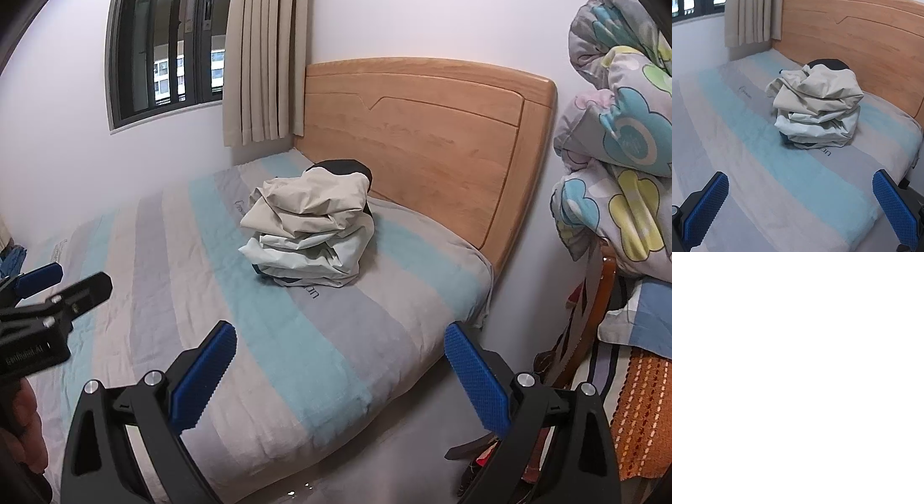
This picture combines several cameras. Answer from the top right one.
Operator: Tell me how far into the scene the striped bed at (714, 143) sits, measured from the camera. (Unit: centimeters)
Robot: I'd say 61.6 centimeters.
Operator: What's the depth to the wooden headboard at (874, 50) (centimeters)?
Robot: It's about 77.1 centimeters away.
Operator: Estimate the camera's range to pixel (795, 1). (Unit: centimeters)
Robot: That's 100.2 centimeters.
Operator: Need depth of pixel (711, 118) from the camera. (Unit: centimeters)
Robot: Maybe 74.1 centimeters.
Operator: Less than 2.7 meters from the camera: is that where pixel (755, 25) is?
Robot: Yep
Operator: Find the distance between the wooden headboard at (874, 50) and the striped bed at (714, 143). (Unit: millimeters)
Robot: Estimated: 839 millimeters.
